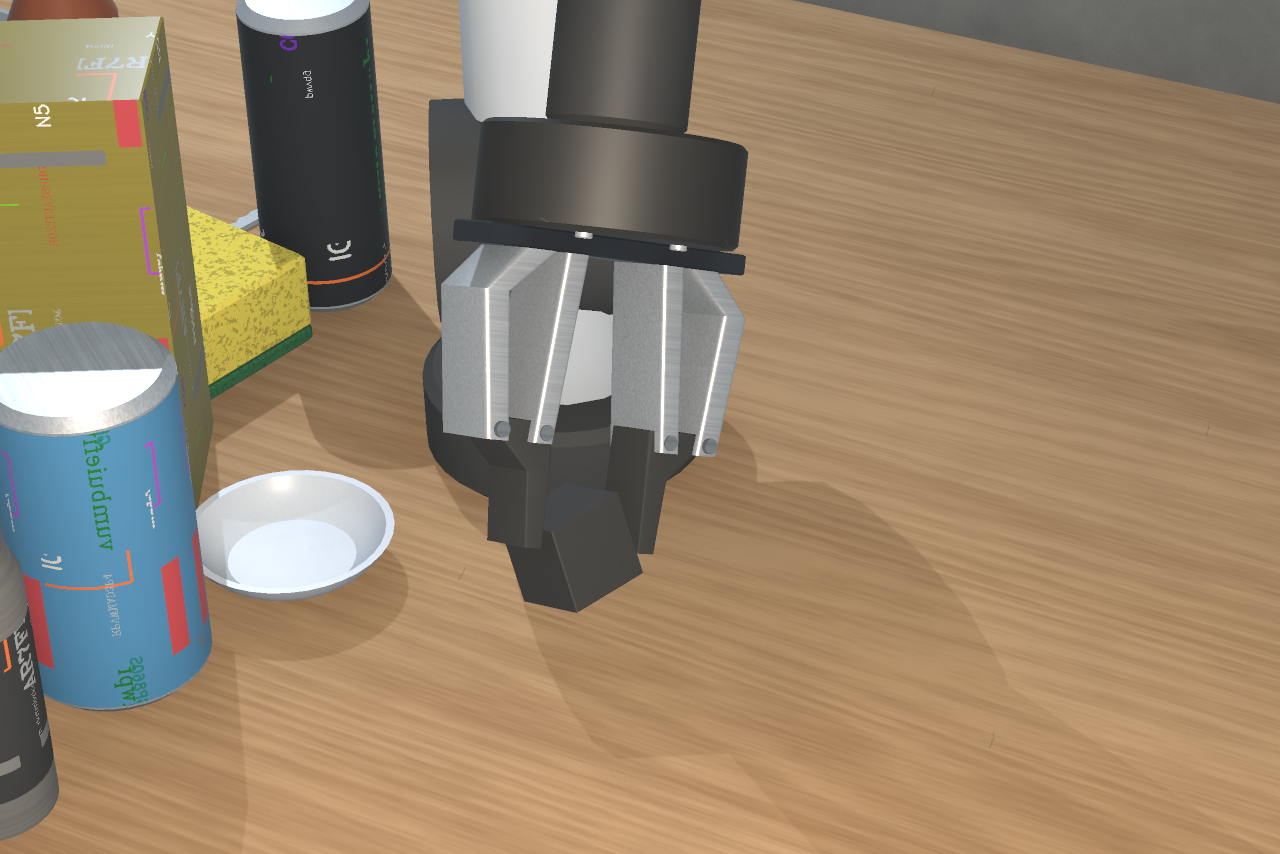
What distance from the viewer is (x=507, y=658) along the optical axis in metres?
1.09

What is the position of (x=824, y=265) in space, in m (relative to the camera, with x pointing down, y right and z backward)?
(-0.068, 0.078, -1.303)

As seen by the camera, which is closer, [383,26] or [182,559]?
[182,559]

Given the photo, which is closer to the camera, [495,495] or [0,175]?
[495,495]

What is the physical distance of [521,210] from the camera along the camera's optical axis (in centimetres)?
84.2

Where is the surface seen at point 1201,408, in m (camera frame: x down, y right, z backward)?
(-0.007, 0.218, -1.206)

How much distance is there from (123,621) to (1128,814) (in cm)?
34.0

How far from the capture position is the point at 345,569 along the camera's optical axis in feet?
3.69

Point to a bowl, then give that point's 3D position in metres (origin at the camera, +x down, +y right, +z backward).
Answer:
(292, 534), at (0.040, -0.128, -1.145)

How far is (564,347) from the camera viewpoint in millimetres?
852

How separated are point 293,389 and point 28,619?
262 mm

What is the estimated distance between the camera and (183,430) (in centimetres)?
103.9

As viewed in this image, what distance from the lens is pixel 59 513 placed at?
1.02m

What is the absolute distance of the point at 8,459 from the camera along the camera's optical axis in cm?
101.3

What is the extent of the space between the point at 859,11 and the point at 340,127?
35.6cm

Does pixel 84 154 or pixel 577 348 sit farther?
pixel 577 348

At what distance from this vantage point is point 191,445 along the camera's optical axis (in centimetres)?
115.4

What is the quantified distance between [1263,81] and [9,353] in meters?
0.64

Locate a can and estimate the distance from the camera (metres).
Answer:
[102, 514], 1.018 metres
